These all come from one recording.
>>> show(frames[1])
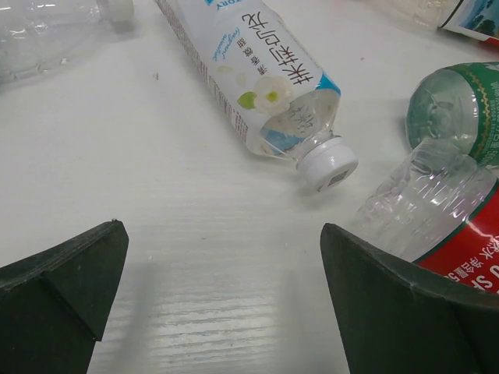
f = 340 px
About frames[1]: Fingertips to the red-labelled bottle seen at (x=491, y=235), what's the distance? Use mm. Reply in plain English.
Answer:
Distance from the fingertips to the red-labelled bottle seen at (x=491, y=235): 113 mm.
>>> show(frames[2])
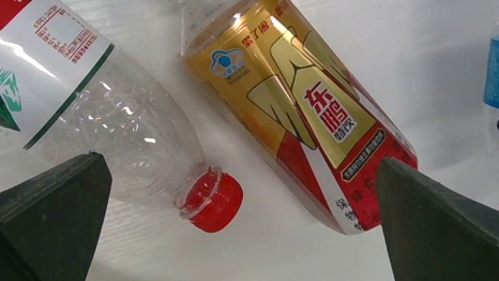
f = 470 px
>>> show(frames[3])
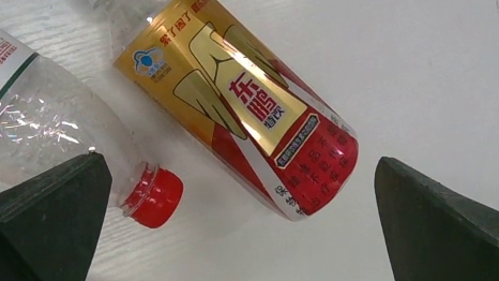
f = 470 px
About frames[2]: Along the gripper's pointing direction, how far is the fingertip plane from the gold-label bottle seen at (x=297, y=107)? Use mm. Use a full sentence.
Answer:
The fingertips would come level with the gold-label bottle seen at (x=297, y=107) after a forward move of 67 mm.
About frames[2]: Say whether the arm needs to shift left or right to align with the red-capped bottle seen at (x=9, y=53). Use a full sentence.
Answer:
To reach the red-capped bottle seen at (x=9, y=53), the hand has to go left.
